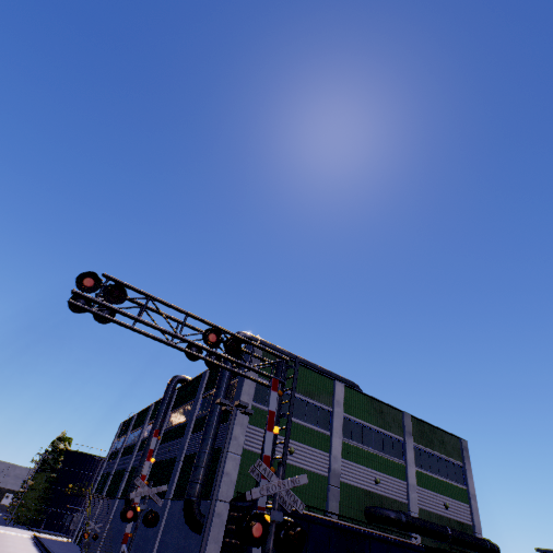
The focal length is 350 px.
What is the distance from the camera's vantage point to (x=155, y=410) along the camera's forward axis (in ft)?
133

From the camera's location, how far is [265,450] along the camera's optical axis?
404 inches

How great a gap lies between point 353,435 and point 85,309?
23.4 m

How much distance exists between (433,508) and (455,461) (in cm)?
582

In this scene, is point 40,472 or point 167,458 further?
point 40,472

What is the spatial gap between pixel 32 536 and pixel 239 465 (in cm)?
4322

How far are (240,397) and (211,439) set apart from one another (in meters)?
3.10

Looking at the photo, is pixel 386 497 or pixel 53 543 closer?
pixel 386 497

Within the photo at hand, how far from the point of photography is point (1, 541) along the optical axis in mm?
32728

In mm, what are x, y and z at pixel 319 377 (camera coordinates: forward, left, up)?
(27927, -3413, -8546)

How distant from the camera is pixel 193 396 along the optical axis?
1243 inches

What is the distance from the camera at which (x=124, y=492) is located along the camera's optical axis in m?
35.7

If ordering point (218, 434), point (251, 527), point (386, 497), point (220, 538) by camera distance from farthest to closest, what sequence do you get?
point (386, 497)
point (218, 434)
point (220, 538)
point (251, 527)

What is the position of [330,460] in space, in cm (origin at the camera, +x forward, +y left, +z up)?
(2474, -381, -1348)

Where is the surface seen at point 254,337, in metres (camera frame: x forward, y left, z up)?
(27.03, 1.77, -5.15)

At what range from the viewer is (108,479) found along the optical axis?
43.2m

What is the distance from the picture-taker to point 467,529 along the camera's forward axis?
29.3 metres

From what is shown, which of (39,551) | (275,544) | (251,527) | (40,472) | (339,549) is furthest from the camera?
(40,472)

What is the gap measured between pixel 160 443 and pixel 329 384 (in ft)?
59.0

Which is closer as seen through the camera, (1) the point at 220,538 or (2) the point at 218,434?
(1) the point at 220,538

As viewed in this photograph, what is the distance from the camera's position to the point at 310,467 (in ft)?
78.2

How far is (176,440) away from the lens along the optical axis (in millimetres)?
29893

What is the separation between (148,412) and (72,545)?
677 inches
